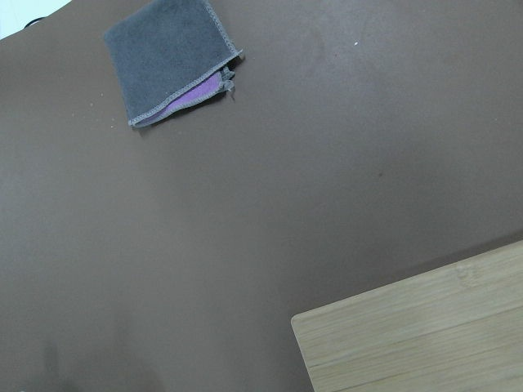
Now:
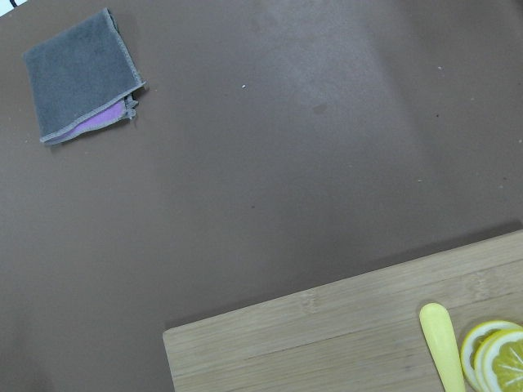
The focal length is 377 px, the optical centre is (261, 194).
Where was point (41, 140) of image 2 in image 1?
[131, 123]
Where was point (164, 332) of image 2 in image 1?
[293, 319]
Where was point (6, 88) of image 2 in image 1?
[85, 73]
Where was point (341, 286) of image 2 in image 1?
[506, 253]
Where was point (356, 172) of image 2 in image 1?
[504, 126]
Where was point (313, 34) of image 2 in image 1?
out of view
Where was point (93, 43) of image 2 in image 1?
[180, 14]
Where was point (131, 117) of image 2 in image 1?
[230, 89]
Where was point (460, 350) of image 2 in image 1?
out of view
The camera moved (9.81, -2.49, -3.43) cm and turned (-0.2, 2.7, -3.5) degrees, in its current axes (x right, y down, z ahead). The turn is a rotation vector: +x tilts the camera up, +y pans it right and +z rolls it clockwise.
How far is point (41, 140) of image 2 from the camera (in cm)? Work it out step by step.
Match in image 1: (131, 123)
Lens distortion: small
With the camera's turn undone = (131, 123) rotated by (0.2, -2.7, 3.5) degrees = (115, 112)
Disparity in x = 115 - 41 = 74 px
Pixels from centre = 115 - 261 = -146 px
Depth = (focal length * move right - pixels from centre * move ahead) / disparity = (377 * 9.81 - (-146) * (-3.43)) / 74 = (3698.37 - 500.78) / 74 = 3197.59 / 74 = 43.2 cm
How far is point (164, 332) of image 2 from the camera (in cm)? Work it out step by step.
Match in image 1: (293, 319)
Lens distortion: small
With the camera's turn undone = (293, 319) rotated by (0.2, -2.7, 3.5) degrees = (268, 318)
Disparity in x = 268 - 164 = 104 px
Pixels from centre = 268 - 261 = 7 px
Depth = (focal length * move right - pixels from centre * move ahead) / disparity = (377 * 9.81 - 7 * (-3.43)) / 104 = (3698.37 - (-24.01)) / 104 = 3722.38 / 104 = 35.8 cm
